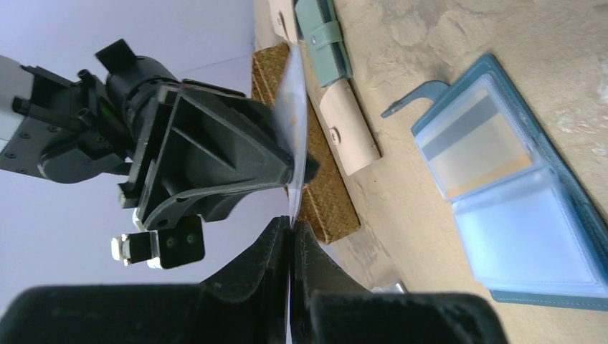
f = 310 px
Camera distance of the point at (12, 213)?
Answer: About 69.4 cm from the camera.
Do you think the point at (583, 148) or the point at (184, 39) is closer to the camera?
Answer: The nearer one is the point at (583, 148).
I'm wondering how far the point at (404, 127) is from the point at (583, 148).
Answer: Straight line: 15.1 cm.
